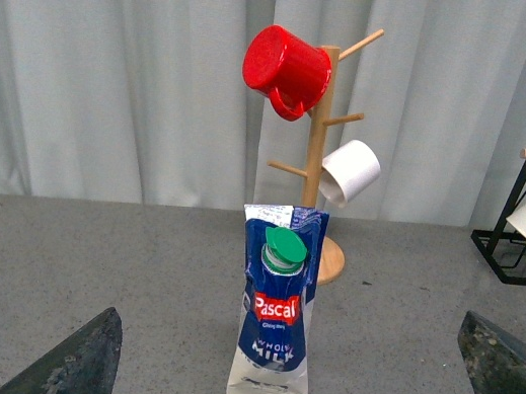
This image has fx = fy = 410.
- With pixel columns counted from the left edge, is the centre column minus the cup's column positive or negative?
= negative
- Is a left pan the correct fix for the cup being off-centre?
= no
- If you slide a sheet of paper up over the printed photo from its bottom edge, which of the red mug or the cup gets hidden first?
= the cup
